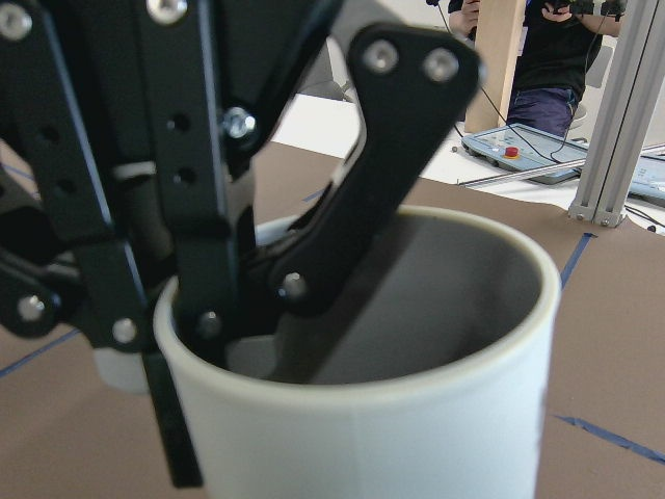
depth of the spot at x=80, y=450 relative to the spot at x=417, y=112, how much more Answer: 29.1 cm.
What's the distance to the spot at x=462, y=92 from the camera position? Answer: 9.1 cm.
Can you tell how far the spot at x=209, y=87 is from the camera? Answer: 9.3 cm.
